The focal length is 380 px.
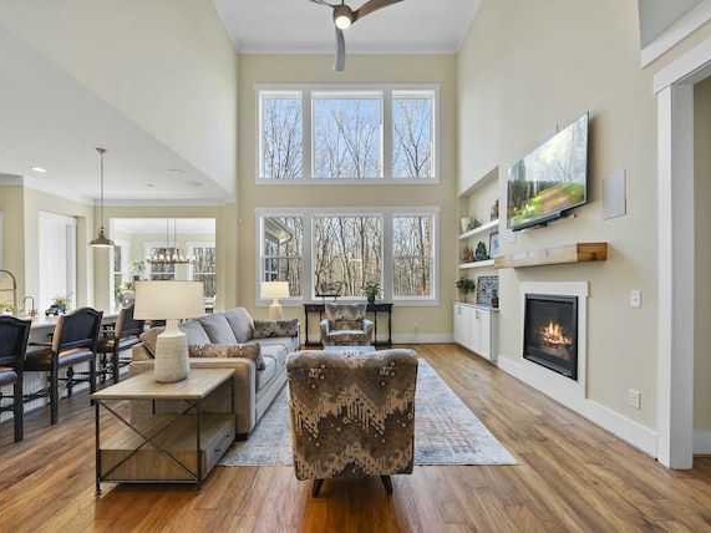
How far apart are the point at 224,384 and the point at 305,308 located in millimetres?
4067

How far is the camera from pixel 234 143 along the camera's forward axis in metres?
6.90

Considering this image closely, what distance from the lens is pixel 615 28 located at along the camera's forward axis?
2.97 meters

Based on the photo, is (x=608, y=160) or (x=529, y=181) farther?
(x=529, y=181)

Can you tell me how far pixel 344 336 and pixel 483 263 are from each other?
242cm

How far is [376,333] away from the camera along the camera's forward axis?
708cm

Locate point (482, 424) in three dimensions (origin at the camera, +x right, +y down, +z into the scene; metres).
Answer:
(1.06, 1.31, 3.18)

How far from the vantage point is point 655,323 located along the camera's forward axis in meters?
2.60

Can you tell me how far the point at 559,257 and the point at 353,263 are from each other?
4.33 meters

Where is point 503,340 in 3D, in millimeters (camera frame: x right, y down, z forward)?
(1961, 981, 5050)

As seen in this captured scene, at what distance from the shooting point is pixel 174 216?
707 centimetres

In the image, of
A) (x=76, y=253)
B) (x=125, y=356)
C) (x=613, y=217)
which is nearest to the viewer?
(x=613, y=217)

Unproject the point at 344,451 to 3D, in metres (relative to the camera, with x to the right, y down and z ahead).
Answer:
(-0.06, 0.98, 2.03)

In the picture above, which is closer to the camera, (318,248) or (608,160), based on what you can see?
(608,160)

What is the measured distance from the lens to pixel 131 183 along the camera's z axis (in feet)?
19.5

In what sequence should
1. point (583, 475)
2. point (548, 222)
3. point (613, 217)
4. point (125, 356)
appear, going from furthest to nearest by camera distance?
point (125, 356) > point (548, 222) > point (613, 217) > point (583, 475)

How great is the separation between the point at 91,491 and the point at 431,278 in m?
5.97

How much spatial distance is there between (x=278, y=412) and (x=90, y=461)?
4.56ft

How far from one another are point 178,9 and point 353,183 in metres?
3.71

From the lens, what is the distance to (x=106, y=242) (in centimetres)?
508

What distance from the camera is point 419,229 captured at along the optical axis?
288 inches

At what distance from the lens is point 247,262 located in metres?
7.16

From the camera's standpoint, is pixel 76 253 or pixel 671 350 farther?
pixel 76 253
